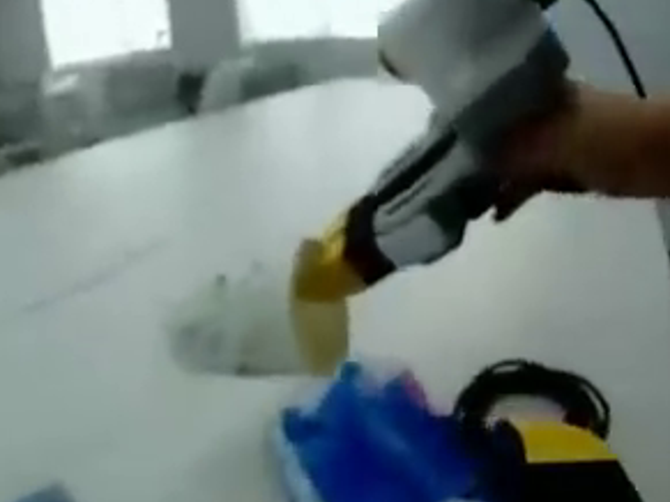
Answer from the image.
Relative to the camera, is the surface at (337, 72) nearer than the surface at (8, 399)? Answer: No.
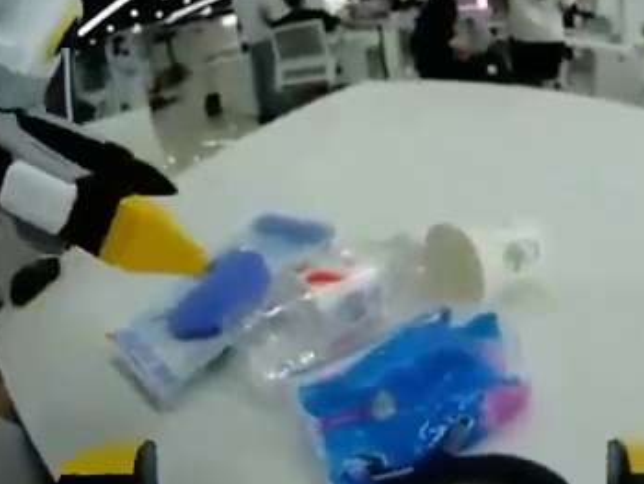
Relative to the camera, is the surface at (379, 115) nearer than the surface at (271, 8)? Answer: Yes.
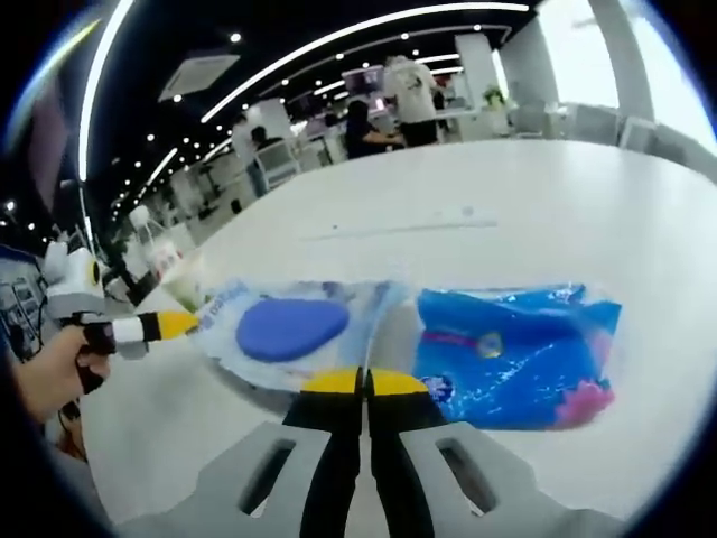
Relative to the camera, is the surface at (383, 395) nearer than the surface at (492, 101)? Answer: Yes.
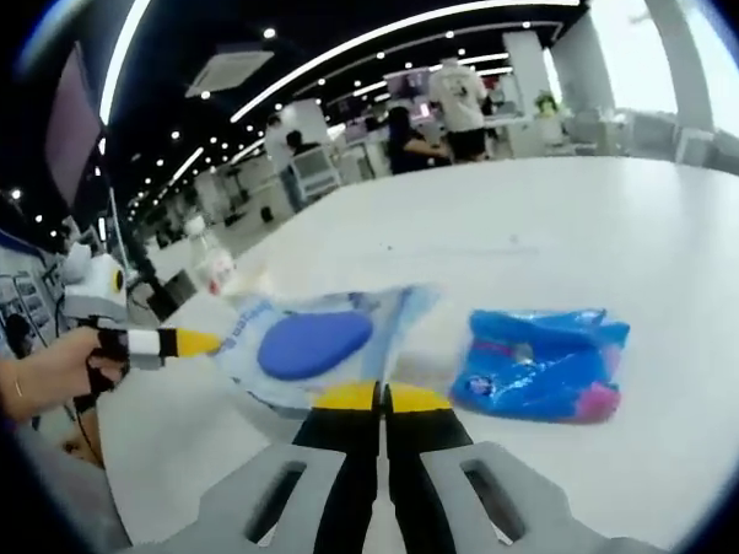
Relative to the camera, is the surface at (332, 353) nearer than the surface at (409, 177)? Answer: Yes.
